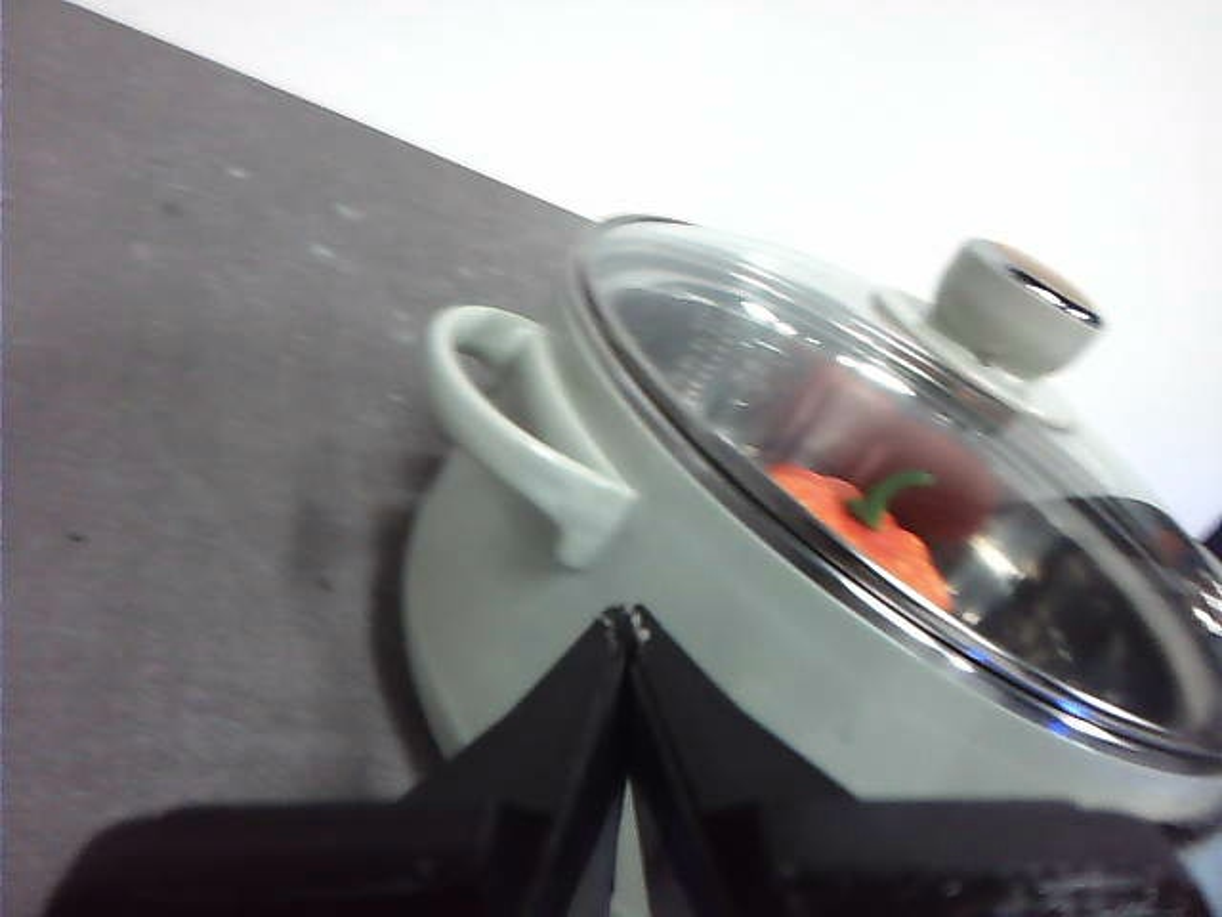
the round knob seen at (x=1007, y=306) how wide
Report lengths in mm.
Around 41 millimeters, I'd say.
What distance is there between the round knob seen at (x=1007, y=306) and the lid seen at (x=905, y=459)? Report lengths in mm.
About 91 millimeters apart.
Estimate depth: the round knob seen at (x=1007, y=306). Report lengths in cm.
23.5 centimeters, roughly.
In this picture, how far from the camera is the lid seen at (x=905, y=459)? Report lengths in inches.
12.5 inches, roughly.
